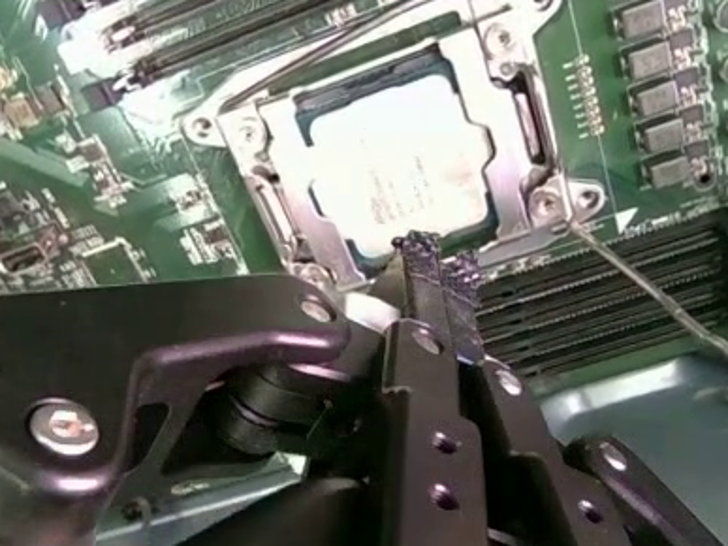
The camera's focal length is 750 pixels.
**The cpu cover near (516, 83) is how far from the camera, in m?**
0.200

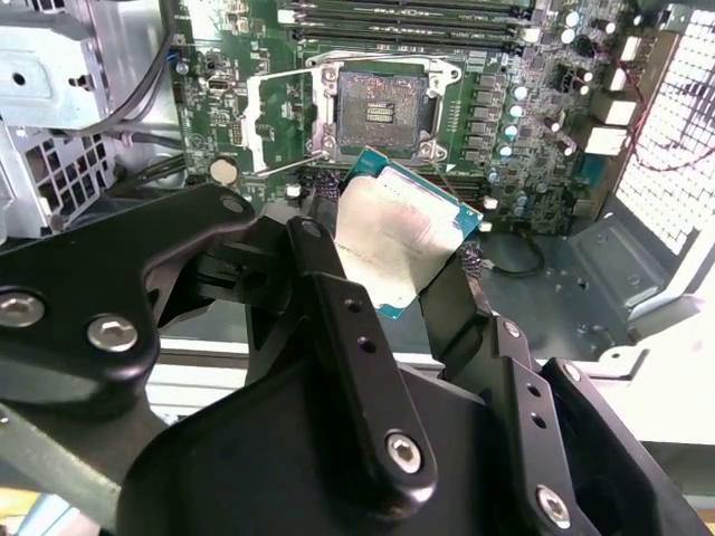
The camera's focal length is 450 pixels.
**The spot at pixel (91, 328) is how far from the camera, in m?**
0.061

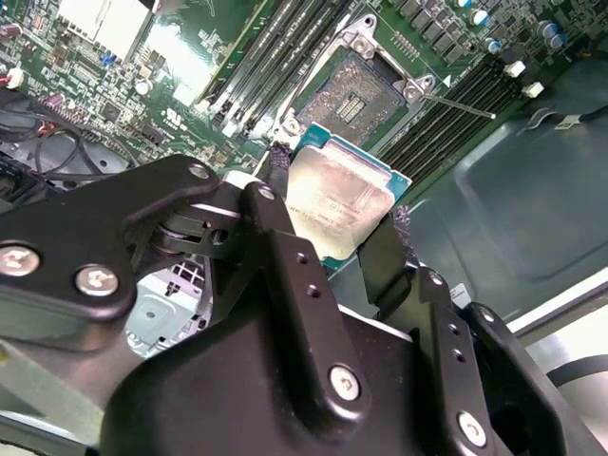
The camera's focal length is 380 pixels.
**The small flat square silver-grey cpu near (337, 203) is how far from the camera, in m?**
0.145

